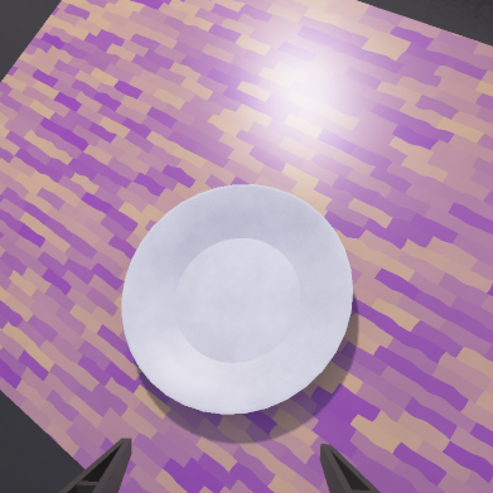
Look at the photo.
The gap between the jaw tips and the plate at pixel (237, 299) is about 0.252 metres.
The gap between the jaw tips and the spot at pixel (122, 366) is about 0.276 metres.
